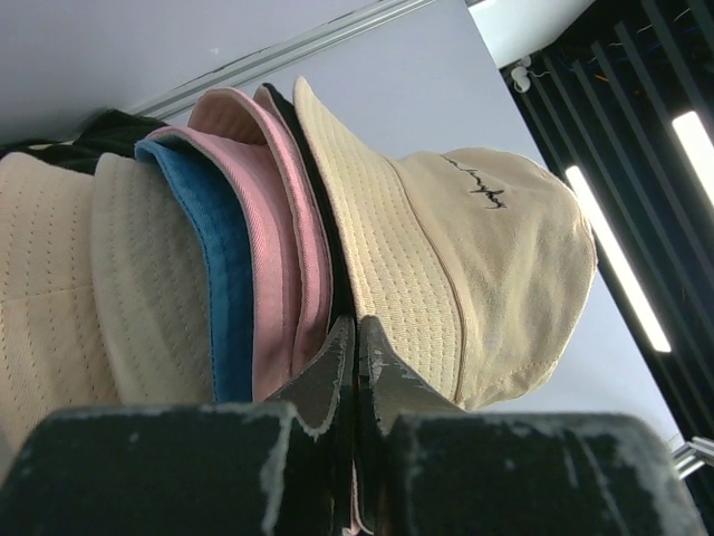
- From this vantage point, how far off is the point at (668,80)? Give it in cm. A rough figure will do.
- Looks like 177 cm.
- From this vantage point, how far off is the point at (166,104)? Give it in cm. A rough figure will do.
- Looks like 75 cm.
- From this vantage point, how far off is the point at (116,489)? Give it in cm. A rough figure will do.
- Looks like 3 cm.
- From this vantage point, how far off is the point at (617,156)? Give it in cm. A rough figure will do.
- Looks like 223 cm.
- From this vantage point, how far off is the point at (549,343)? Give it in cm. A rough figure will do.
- Looks like 21 cm.
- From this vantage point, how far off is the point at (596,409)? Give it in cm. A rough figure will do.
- Looks like 86 cm.
